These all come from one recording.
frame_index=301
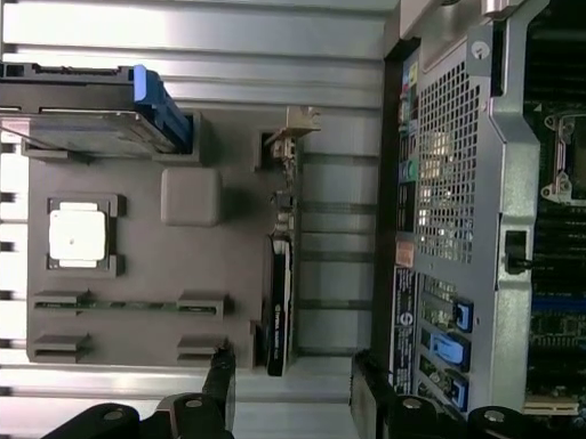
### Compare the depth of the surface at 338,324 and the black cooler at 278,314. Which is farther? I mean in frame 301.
The surface at 338,324.

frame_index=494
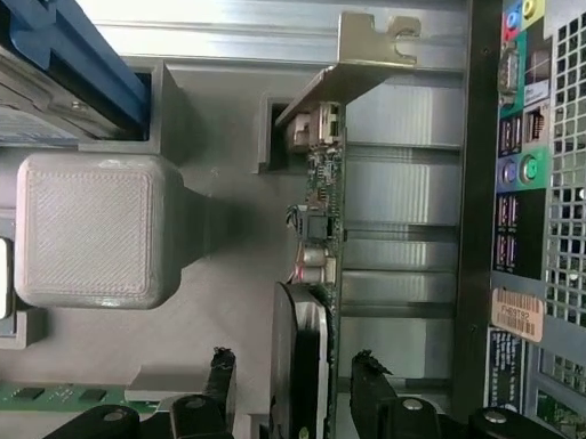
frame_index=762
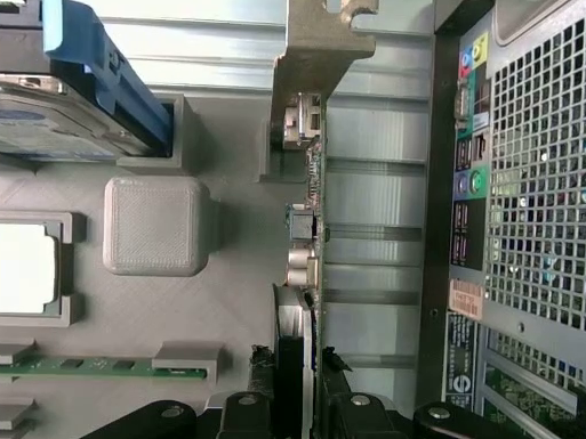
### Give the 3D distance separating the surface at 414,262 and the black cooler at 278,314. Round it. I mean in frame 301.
About 10 centimetres.

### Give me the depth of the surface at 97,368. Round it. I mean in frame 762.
About 24 centimetres.

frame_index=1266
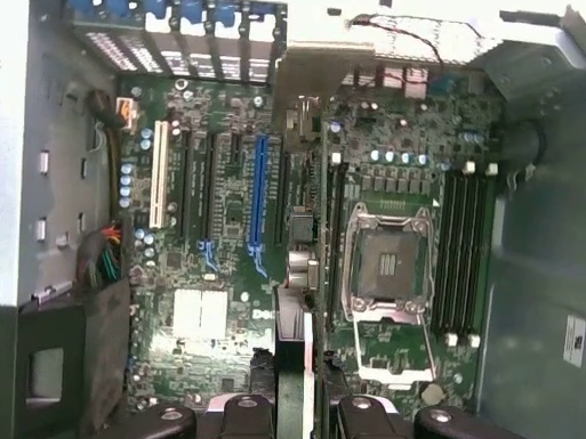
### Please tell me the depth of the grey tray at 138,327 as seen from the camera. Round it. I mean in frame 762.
About 26 centimetres.

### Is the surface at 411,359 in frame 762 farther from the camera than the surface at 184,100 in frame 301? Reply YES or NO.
NO.

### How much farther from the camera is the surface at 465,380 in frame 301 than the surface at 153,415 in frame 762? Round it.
14 centimetres.

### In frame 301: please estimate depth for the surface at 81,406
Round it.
About 36 centimetres.

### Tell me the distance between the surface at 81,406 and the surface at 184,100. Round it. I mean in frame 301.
About 27 centimetres.

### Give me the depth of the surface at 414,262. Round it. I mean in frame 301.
About 32 centimetres.

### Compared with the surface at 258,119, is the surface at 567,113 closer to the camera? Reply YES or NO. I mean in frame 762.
YES.

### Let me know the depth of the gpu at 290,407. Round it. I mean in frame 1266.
About 13 centimetres.

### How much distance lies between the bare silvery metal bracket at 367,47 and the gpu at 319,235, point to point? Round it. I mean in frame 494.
About 7 centimetres.

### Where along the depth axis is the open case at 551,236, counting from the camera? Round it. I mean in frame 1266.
About 32 centimetres.

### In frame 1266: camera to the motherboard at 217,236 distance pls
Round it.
About 38 centimetres.

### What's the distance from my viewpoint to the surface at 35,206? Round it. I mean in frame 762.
About 26 centimetres.

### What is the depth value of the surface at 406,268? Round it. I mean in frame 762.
About 28 centimetres.

